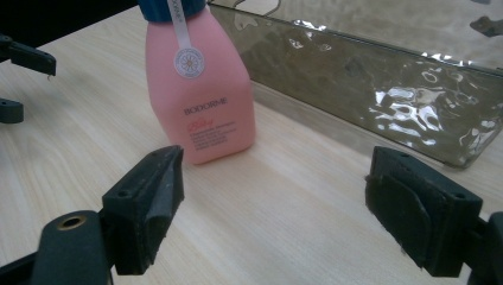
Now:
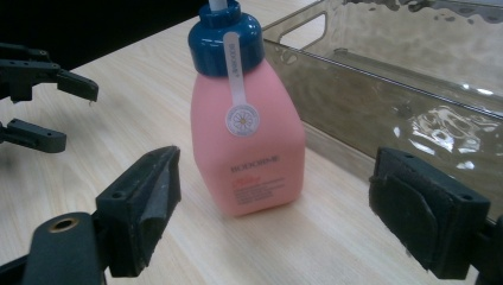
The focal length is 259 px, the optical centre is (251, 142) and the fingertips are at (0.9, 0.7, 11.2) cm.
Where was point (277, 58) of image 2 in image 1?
[230, 24]
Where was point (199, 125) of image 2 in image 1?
[152, 71]
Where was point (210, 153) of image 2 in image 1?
[164, 96]
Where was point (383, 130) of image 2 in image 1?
[332, 84]
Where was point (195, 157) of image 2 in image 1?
[151, 103]
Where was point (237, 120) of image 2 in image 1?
[184, 62]
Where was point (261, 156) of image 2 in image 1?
[210, 98]
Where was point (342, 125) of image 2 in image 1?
[293, 83]
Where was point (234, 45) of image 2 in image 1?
out of view
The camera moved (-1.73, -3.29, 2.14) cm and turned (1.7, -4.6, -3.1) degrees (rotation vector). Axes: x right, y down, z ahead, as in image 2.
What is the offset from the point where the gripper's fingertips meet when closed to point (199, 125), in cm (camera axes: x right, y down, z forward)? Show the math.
In image 1: (152, 71)
Lens distortion: small
Corrected for the turn = (152, 71) rotated by (-1.7, 4.6, 3.1) degrees = (179, 76)
Parallax in y = 76 - 125 = -49 px
Pixels from centre = 76 - 142 = -66 px
Depth = (focal length × move down - pixels from centre × move ahead) / parallax = (259 × (-3.29) - (-66) × 2.14) / (-49) = (-852.11 - (-141.24)) / (-49) = -710.87 / (-49) = 14.5 cm
Right of the camera = (x - centre x) × depth / focal length = (199 - 251) × 14.5 / 259 = -2.9 cm
Down from the camera = (y - centre y) × depth / focal length = (125 - 142) × 14.5 / 259 = -1.0 cm
Offset = (right, down, depth) - fingertips = (-2.9, -1.0, 14.5) - (0.9, 0.7, 11.2) = (-3.8, -1.7, 3.3) cm
Would the fingertips close on that exact spot? no
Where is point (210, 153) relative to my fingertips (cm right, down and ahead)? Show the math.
In image 1: (164, 96)
Lens distortion: small
Corrected for the turn = (164, 96) rotated by (-1.7, 4.6, 3.1) degrees = (189, 101)
Parallax in y = 101 - 153 = -52 px
Pixels from centre = 101 - 142 = -41 px
Depth = (focal length × move down - pixels from centre × move ahead) / parallax = (259 × (-3.29) - (-41) × 2.14) / (-52) = (-852.11 - (-87.74)) / (-52) = -764.37 / (-52) = 14.7 cm
Right of the camera = (x - centre x) × depth / focal length = (210 - 251) × 14.7 / 259 = -2.3 cm
Down from the camera = (y - centre y) × depth / focal length = (153 - 142) × 14.7 / 259 = 0.6 cm
Offset = (right, down, depth) - fingertips = (-2.3, 0.6, 14.7) - (0.9, 0.7, 11.2) = (-3.2, -0.1, 3.5) cm
Would the fingertips close on that exact spot? no
